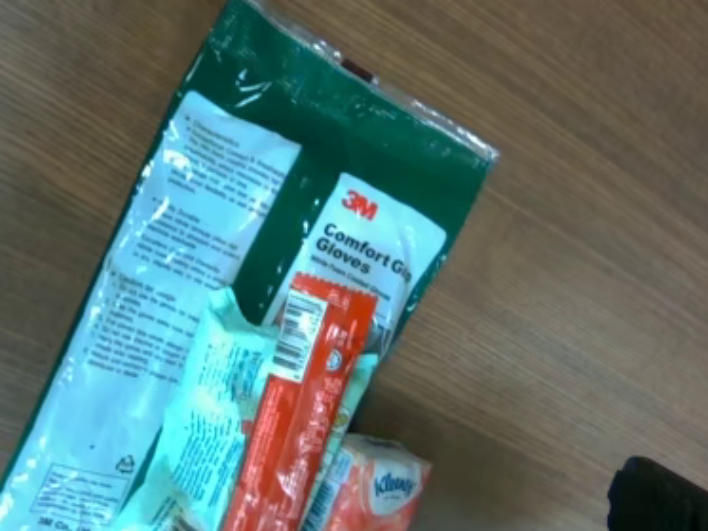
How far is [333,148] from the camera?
0.26 metres

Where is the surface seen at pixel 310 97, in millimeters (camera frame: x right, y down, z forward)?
(-19, -69, 255)

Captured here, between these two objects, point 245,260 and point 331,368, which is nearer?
point 331,368

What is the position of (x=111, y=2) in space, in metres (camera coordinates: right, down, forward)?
(-0.096, -0.104, 0.237)

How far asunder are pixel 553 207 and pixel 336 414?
0.16 metres

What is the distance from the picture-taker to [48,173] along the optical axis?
0.23m

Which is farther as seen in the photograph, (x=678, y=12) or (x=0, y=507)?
(x=678, y=12)

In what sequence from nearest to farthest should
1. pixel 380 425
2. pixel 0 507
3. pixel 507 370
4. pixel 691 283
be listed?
pixel 0 507 → pixel 380 425 → pixel 507 370 → pixel 691 283

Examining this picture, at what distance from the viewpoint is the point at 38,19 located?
0.747 ft

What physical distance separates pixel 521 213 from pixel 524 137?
0.120 feet

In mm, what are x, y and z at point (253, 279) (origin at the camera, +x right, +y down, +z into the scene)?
(-42, 6, 253)

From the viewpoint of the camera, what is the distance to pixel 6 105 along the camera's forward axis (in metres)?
0.23

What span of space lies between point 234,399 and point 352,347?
0.05 m

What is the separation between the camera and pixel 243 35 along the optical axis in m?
0.24

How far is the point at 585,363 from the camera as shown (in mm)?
338

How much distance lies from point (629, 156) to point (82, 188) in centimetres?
26.8

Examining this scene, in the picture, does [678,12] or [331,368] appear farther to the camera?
[678,12]

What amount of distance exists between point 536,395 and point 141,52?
25.1 centimetres

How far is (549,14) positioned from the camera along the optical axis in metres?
0.31

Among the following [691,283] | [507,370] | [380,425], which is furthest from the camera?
[691,283]

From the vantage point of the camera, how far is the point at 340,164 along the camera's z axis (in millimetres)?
260

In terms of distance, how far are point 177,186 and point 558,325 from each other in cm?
20.6

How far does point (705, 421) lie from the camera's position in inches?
14.66
